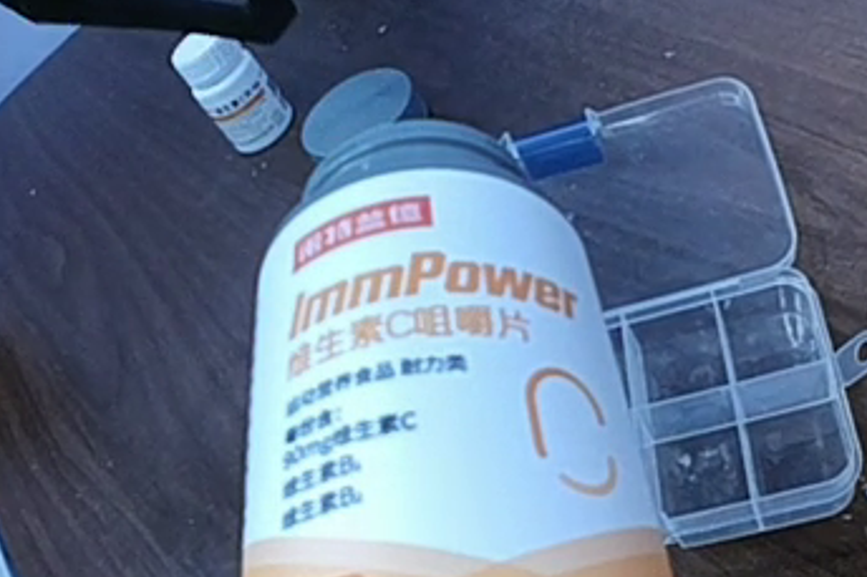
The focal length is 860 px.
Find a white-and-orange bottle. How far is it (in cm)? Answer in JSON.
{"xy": [465, 535], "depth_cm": 7.9}
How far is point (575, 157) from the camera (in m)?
0.27
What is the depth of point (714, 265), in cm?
24.6
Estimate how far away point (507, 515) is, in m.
0.08
